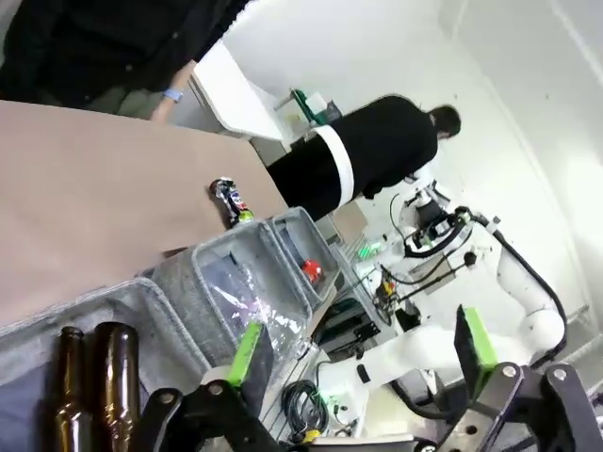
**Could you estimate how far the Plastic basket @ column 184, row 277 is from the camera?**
It's roughly 40cm from the lens.

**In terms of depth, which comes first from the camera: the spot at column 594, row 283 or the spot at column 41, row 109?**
Looks like the spot at column 41, row 109.

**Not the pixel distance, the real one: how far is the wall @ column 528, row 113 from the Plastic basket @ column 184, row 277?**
My estimate is 338cm.

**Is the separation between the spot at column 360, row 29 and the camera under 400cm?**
yes

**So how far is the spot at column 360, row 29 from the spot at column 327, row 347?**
It's about 254cm.

